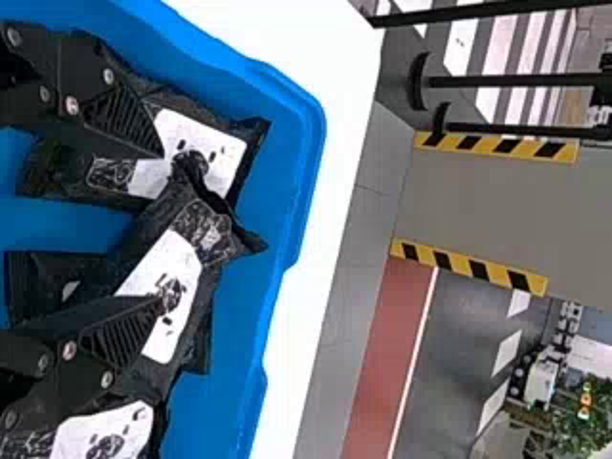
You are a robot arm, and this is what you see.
How far does pixel [394, 364] sit from pixel [505, 207]?
a. 0.6 m b. 1.4 m c. 2.3 m d. 0.9 m
-> b
I need to know: is the labelled packet near [209, 152] over 0.42 m from the camera?
a. No b. Yes
-> a
What distance is pixel [431, 310] from the camera at?
a. 6.7 m b. 3.3 m
-> b
Give me the range from the camera to pixel [354, 31].
a. 0.4 m b. 0.9 m
-> a
Would you say pixel [530, 222] or pixel [394, 364] is farther from the camera?
a. pixel [394, 364] b. pixel [530, 222]
-> a
Estimate the distance between the camera and pixel [505, 207].
a. 1.1 m b. 4.0 m c. 2.0 m
-> c
depth from camera for pixel [308, 398]
a. 3.9 m b. 2.0 m
-> b
Pixel [414, 29] is how far from the camera?
a. 3.9 m b. 2.1 m
-> b
